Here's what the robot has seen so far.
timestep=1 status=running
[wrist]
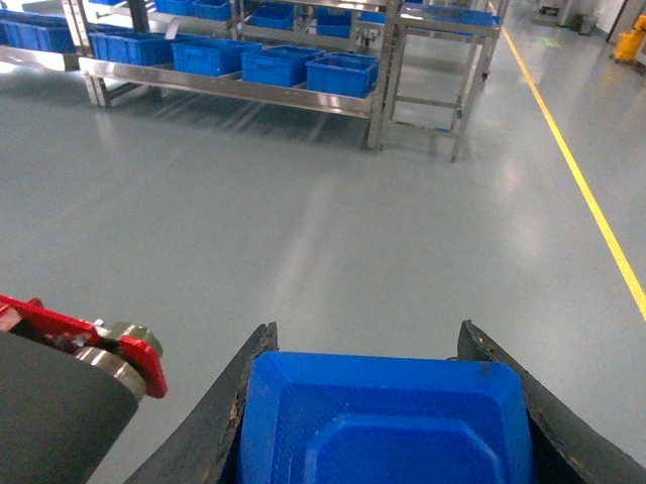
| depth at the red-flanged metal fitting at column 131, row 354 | 447 mm |
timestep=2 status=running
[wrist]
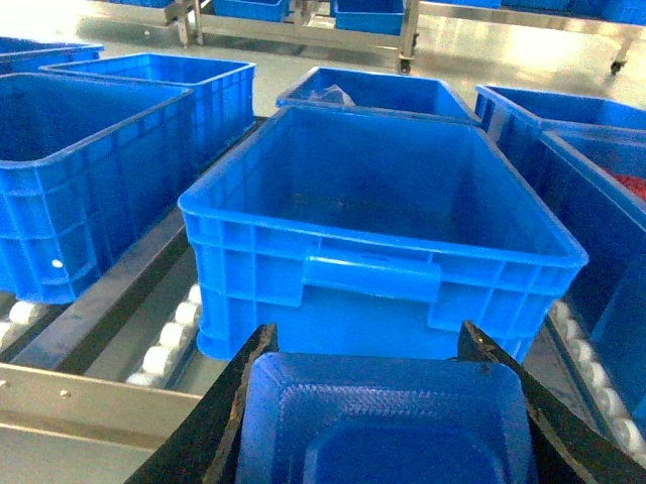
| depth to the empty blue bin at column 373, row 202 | 721 mm |
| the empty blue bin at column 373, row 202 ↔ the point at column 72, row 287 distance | 472 mm |
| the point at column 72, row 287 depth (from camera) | 434 mm |
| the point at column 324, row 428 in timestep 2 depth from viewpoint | 61 mm |
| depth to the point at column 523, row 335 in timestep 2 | 334 mm |
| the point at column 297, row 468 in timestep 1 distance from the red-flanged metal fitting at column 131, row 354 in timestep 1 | 450 mm |
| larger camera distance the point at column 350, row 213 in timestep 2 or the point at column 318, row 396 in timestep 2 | The point at column 350, row 213 in timestep 2 |
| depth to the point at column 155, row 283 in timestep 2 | 506 mm |
